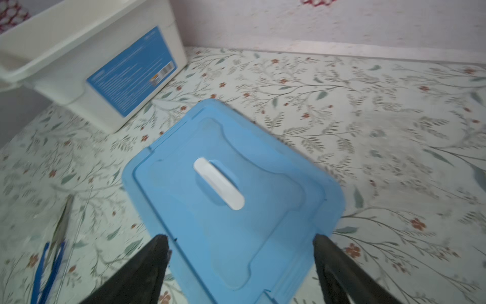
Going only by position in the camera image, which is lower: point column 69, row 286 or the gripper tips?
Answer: Point column 69, row 286 is lower in the camera image.
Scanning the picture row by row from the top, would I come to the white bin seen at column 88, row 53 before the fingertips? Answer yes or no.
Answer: Yes.
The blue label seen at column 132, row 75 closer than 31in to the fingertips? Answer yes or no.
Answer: Yes
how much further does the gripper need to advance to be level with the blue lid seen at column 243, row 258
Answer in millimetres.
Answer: I'd say 75mm.
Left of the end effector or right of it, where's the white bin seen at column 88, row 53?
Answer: left
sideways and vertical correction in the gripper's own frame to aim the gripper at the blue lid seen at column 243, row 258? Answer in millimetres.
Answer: Shift 5mm right and 130mm down.
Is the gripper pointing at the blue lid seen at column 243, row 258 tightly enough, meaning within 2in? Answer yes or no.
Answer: No
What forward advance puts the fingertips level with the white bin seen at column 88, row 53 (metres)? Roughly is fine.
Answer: 0.26m.
